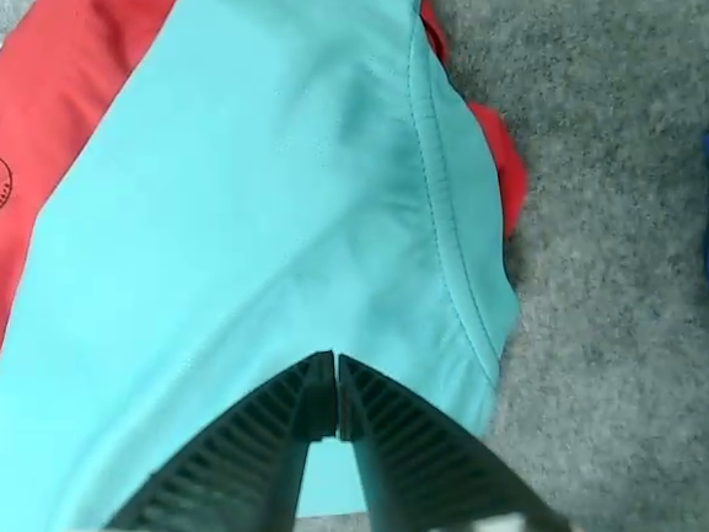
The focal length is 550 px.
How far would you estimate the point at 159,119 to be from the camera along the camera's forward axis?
0.605 ft

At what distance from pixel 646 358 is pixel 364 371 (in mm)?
166

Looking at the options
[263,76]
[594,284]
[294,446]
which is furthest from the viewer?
[594,284]

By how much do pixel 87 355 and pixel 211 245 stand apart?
65mm

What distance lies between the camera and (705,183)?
8.62 inches

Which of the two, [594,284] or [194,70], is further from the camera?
[594,284]

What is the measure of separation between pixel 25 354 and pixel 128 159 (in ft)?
0.297

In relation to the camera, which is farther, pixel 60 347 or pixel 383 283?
pixel 60 347

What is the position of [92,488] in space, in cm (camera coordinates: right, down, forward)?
(-9.1, 7.7, 19.5)

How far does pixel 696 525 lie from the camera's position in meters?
0.245

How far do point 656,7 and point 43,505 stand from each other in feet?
0.962

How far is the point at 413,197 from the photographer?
17.9 centimetres

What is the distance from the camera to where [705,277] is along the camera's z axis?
8.84 inches

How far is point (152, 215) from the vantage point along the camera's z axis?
0.188 m

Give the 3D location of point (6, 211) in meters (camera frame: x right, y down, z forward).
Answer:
(-0.140, -0.022, 0.228)

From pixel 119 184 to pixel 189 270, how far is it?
0.125 ft

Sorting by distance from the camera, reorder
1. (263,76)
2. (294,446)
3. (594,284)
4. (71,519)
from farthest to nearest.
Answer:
(594,284), (71,519), (263,76), (294,446)

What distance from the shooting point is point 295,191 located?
174mm

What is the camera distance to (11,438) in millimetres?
222

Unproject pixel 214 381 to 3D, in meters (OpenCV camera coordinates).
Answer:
(-0.047, 0.039, 0.187)

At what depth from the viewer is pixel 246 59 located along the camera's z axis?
6.87 inches

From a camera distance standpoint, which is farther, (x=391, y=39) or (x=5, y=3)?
(x=5, y=3)
